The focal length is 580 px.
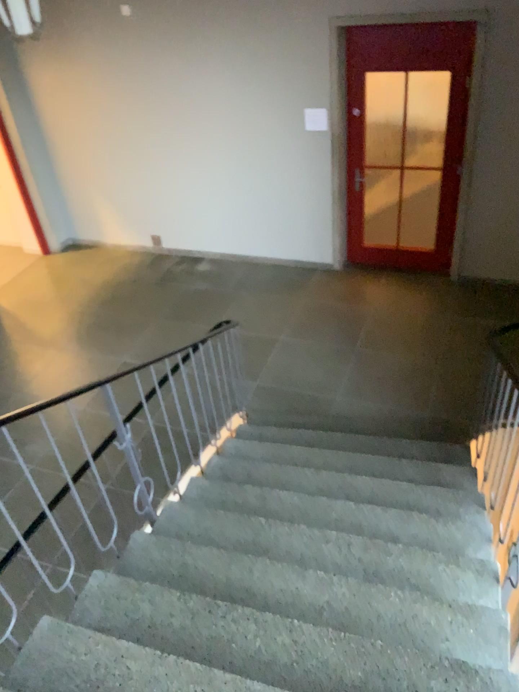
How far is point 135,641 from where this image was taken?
6.99ft

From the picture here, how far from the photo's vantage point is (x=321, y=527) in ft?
9.43

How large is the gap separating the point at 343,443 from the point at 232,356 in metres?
1.04

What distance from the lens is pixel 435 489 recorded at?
3266 millimetres

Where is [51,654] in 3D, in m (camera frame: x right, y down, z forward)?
(-0.69, 1.05, 1.94)

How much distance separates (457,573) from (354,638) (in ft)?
2.22

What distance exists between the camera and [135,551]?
8.54ft

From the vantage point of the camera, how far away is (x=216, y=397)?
416cm

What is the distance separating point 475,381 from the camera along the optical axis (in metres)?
4.49

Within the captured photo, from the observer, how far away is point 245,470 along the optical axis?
11.7 ft

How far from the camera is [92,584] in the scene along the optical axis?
228 centimetres

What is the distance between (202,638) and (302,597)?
45 centimetres

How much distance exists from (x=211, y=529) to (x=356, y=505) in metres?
0.81

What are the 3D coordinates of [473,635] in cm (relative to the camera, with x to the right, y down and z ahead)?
(79, 110, 214)

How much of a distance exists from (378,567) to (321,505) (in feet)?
1.92

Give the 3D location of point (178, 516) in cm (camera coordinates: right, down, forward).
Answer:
(-40, 90, 294)

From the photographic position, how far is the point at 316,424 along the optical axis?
4.38m
